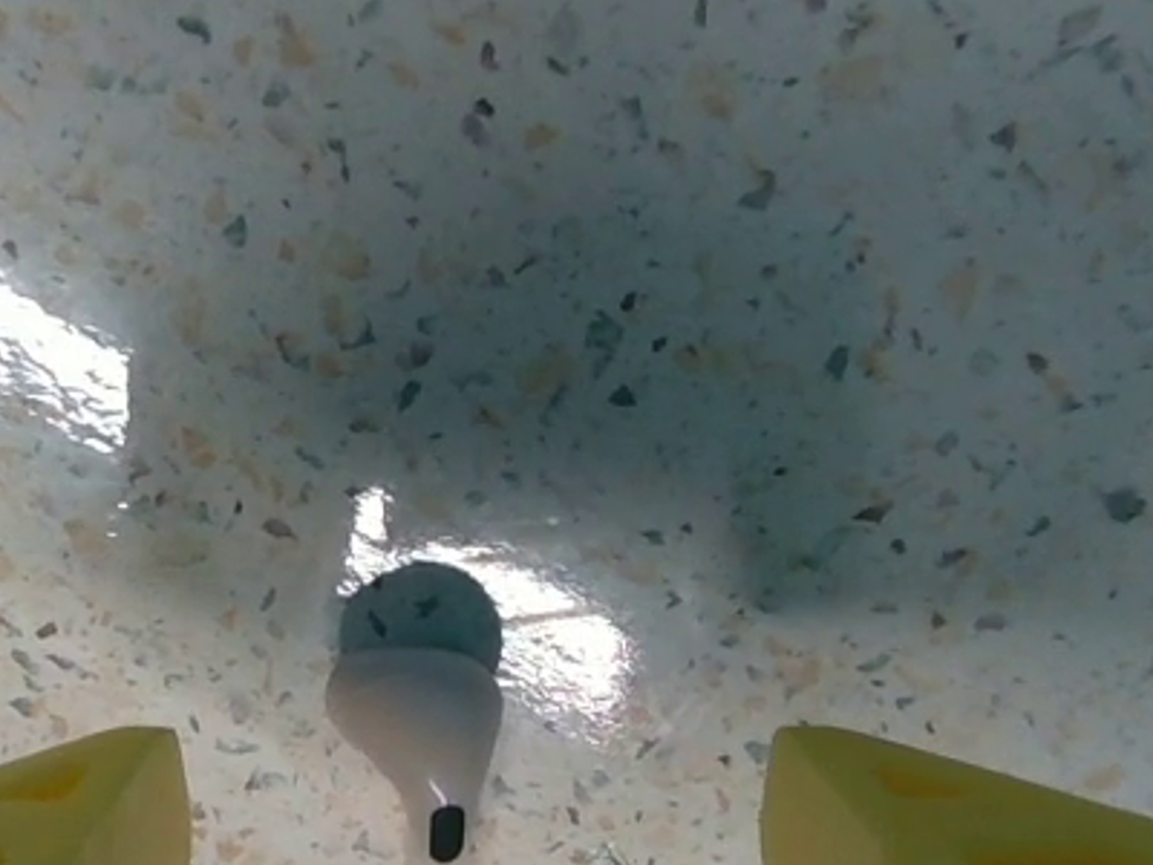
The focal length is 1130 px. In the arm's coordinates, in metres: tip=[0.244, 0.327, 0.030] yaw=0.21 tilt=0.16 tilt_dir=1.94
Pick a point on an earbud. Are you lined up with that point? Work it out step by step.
Earbud: pixel (416, 722)
Spot straight below the gripper: (475, 705)
Gap right in the image ≈ -0.005 m
Gap up in the image ≈ -0.001 m
Image right, in the arm's axes = (cos(yaw), sin(yaw)) = (cos(0.21), sin(0.21)) = (0.978, 0.208)
Image up, in the arm's axes = (-sin(yaw), cos(yaw)) = (-0.208, 0.978)
Move = gap right × image right + gap up × image up = -0.005 × (0.978, 0.208) + (-0.001) × (-0.208, 0.978) = (-0.005, -0.002) m
Goal = tip + move = (0.244, 0.327) + (-0.005, -0.002) = (0.239, 0.325) m
Distance to move = √((-0.005)² + (-0.002)²) = 0.005 m
Lined up (within 0.02 m)? 0.005 < 0.02, so yes
